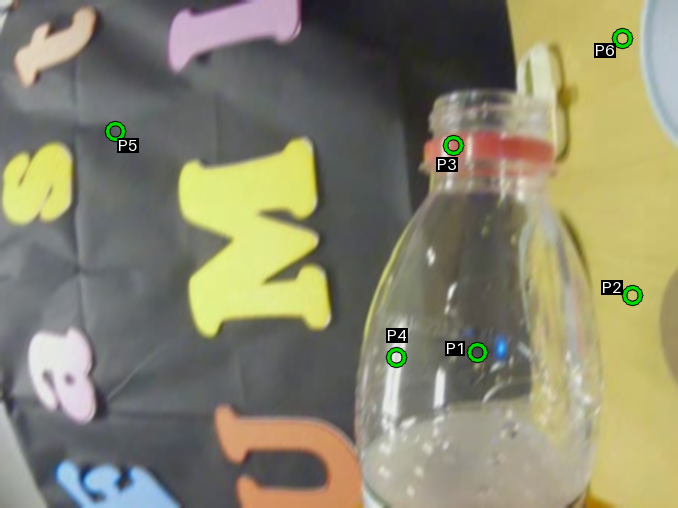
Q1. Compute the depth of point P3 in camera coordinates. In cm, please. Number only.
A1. 10.0

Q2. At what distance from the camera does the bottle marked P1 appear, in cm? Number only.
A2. 8.9

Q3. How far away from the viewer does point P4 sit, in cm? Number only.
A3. 9.5

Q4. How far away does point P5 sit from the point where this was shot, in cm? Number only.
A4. 93.3

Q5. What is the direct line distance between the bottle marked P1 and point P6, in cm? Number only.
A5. 41.9

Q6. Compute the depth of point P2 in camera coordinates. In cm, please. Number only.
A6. 39.3

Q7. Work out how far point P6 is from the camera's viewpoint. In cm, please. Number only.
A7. 34.8

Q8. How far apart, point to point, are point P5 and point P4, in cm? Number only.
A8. 102.5

